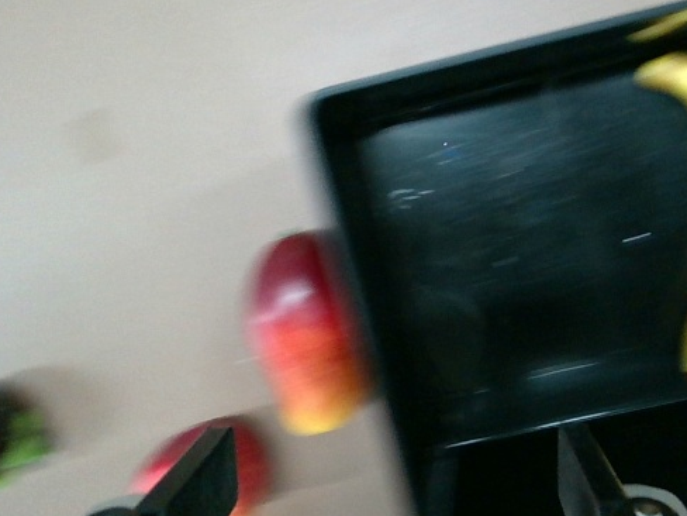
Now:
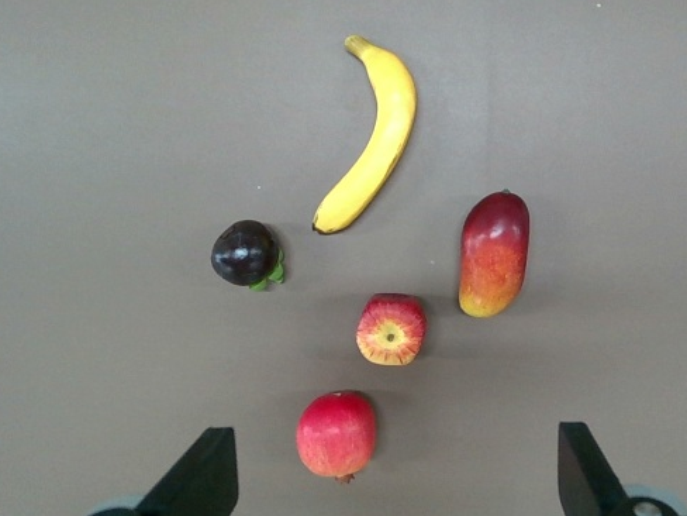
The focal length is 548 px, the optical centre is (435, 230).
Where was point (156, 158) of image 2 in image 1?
out of view
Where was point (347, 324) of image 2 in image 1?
hidden
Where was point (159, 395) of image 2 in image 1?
out of view
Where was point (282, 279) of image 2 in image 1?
[46, 449]
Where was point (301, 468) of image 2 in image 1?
out of view
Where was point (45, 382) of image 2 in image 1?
out of view
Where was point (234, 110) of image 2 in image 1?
out of view
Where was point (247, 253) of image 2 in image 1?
out of view
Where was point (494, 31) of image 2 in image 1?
out of view
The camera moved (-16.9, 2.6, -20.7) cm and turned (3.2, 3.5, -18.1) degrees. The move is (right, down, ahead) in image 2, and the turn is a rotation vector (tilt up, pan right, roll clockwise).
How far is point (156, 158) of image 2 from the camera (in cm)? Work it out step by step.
Match in image 1: out of view, so can't triangulate
Depth by eye ~ 54.4 cm
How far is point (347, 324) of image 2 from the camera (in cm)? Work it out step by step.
Match in image 1: hidden, so can't triangulate
Depth by eye ~ 56.1 cm
